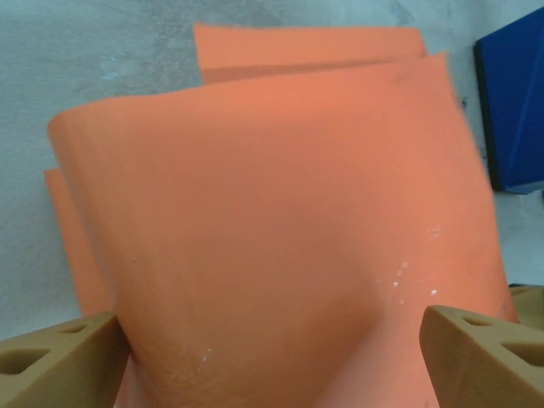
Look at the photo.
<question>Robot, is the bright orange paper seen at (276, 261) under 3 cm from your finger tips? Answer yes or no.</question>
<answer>yes</answer>
